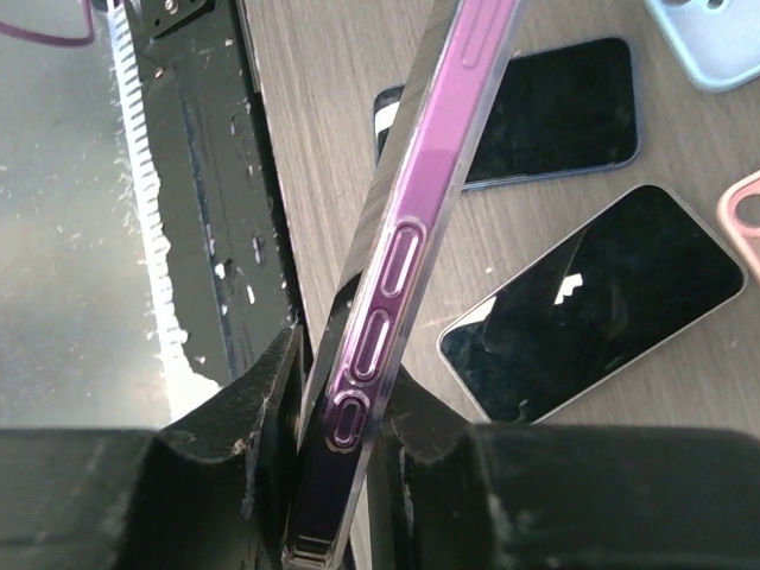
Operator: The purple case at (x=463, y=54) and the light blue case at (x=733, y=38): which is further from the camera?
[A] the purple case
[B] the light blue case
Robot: B
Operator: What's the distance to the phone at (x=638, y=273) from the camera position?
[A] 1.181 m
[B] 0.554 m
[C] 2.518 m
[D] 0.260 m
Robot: D
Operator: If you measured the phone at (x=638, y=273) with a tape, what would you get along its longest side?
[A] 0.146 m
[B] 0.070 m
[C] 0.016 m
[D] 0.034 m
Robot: A
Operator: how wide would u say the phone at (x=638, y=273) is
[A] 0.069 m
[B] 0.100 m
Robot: A
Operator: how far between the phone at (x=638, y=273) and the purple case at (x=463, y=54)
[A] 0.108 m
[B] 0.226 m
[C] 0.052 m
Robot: B
